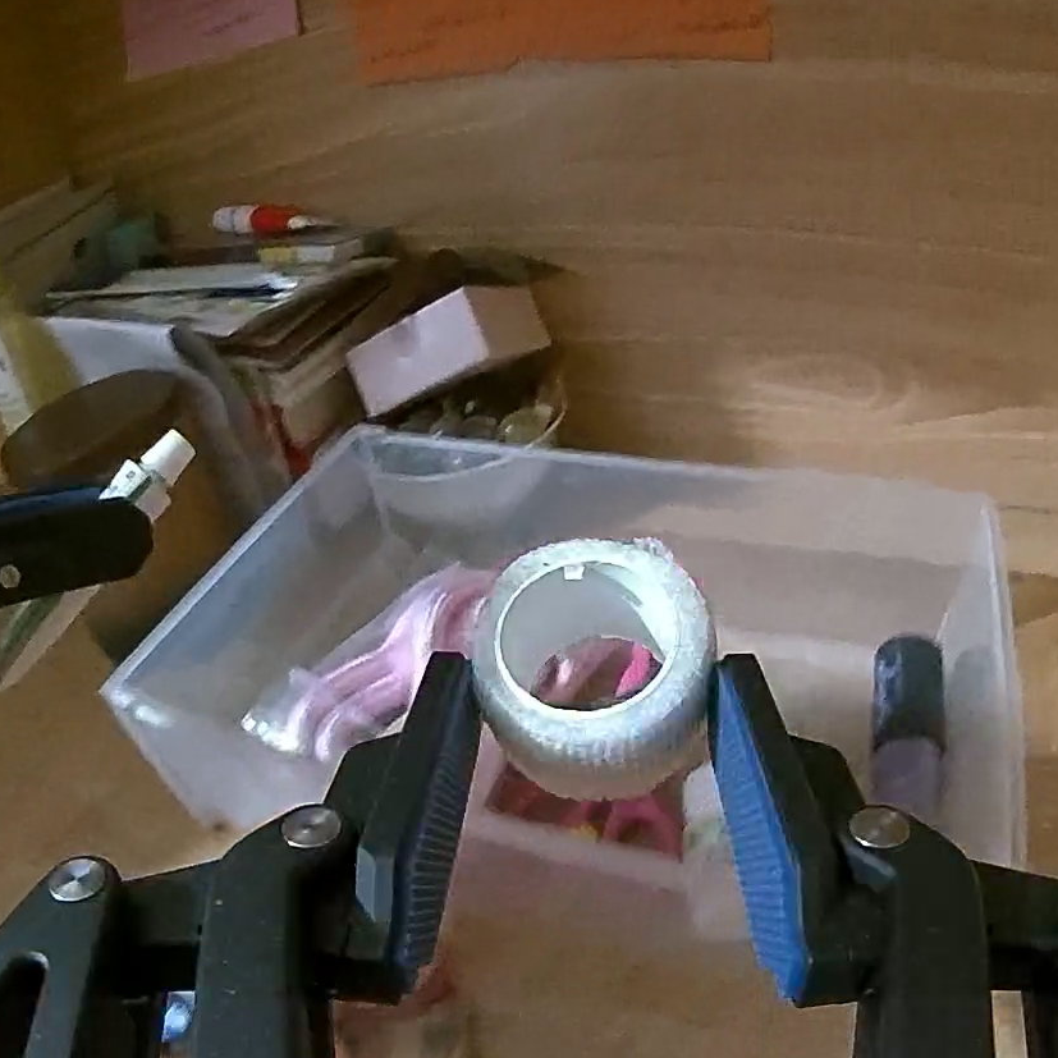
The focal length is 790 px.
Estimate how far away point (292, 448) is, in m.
0.361
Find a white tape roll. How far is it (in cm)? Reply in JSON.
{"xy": [562, 596], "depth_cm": 12.6}
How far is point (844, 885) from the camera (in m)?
0.073
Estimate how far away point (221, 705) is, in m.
0.253
